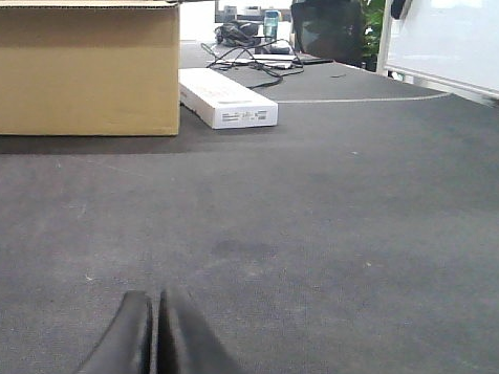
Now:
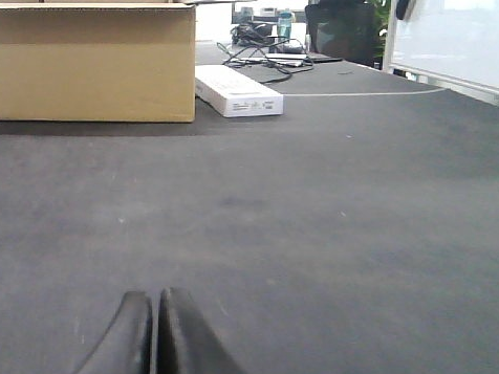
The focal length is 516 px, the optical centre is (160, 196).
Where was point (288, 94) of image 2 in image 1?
[280, 101]
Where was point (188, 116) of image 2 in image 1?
[172, 129]
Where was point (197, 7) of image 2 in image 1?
[181, 6]
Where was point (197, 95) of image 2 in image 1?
[181, 103]
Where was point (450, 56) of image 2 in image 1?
[452, 58]
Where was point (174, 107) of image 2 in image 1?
[156, 119]
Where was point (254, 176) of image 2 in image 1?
[252, 208]
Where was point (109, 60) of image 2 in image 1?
[81, 66]
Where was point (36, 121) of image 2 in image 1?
out of view
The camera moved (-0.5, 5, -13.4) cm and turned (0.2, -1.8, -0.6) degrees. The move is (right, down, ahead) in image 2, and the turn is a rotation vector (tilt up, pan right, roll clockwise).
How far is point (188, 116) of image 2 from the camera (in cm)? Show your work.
In image 1: (172, 129)
Lens distortion: small
Without the rotation = (172, 129) rotated by (-0.2, 1.8, 0.6) degrees = (189, 131)
Shift in y = 131 - 116 = 15 px
Pixels from centre = 131 - 196 = -65 px
Depth = (focal length * move down - pixels from centre * move ahead) / shift = (516 * 5 - (-65) * (-13.4)) / 15 = (2580 - 871) / 15 = 1709 / 15 = 113.9 cm
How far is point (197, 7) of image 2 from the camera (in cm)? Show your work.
In image 1: (181, 6)
Lens distortion: small
Without the rotation = (181, 6) rotated by (-0.2, 1.8, 0.6) degrees = (199, 8)
Shift in x = 199 - 197 = 2 px, too small to triangulate
Depth by eye: about 103.1 cm
